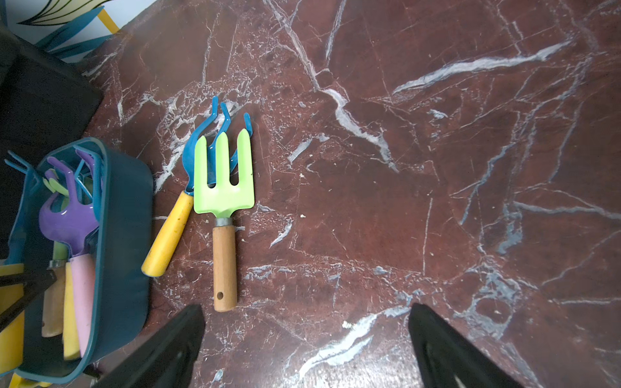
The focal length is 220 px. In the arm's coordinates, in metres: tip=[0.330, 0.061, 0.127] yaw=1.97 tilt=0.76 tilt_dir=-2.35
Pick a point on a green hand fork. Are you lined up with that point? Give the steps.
Green hand fork: at (221, 199)
Where the gripper would land if lowered vertically: (348, 278)
Offset right in the image ≈ -0.139 m
Offset up in the image ≈ 0.073 m
Image right, in the arm's axes = (cos(yaw), sin(yaw)) = (cos(1.97), sin(1.97)) = (-0.389, 0.921)
Image up, in the arm's axes = (-sin(yaw), cos(yaw)) = (-0.921, -0.389)
Move = offset right · image right + offset up · image up = -0.139 · (-0.389, 0.921) + 0.073 · (-0.921, -0.389) = (-0.013, -0.156) m
Goal = tip + move = (0.330, 0.061) + (-0.013, -0.156) = (0.317, -0.095) m
Length of the move = √((-0.013)² + (-0.156)²) = 0.157 m
Lined up (within 0.02 m)? 0.157 ≥ 0.02, so no
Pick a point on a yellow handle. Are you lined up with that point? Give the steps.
Yellow handle: at (167, 240)
Where the gripper would land if lowered vertically: (348, 278)
Offset right in the image ≈ -0.209 m
Offset up in the image ≈ 0.030 m
Image right, in the arm's axes = (cos(yaw), sin(yaw)) = (cos(1.97), sin(1.97)) = (-0.389, 0.921)
Image up, in the arm's axes = (-sin(yaw), cos(yaw)) = (-0.921, -0.389)
Move = offset right · image right + offset up · image up = -0.209 · (-0.389, 0.921) + 0.030 · (-0.921, -0.389) = (0.054, -0.204) m
Goal = tip + move = (0.330, 0.061) + (0.054, -0.204) = (0.384, -0.143) m
Length of the move = √(0.054² + (-0.204)²) = 0.211 m
Lined up (within 0.02 m)? 0.211 ≥ 0.02, so no
